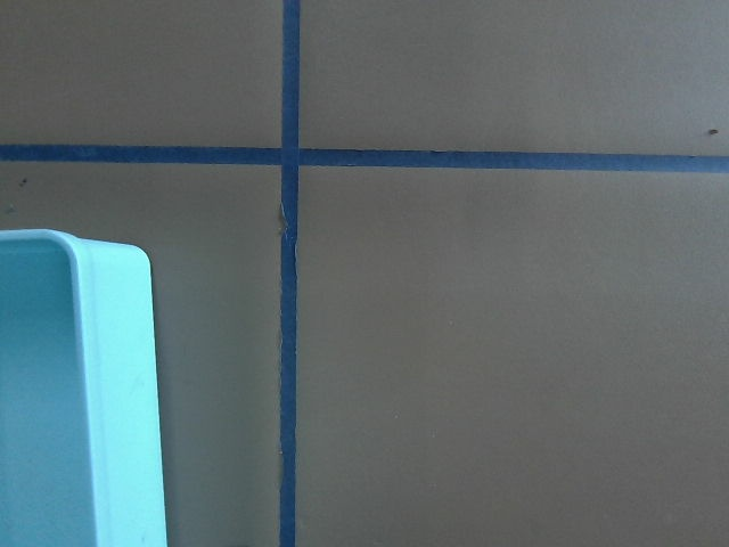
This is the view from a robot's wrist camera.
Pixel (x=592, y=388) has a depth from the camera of 34 cm.
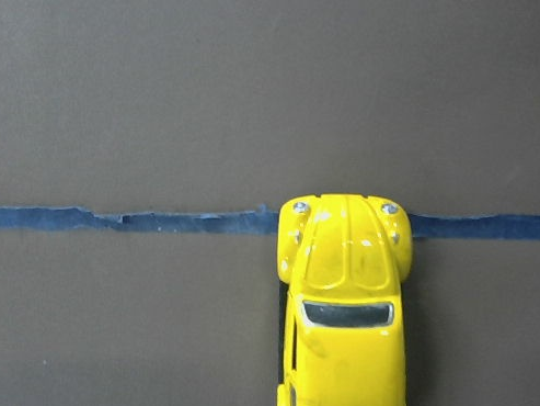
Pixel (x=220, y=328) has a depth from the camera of 20 cm.
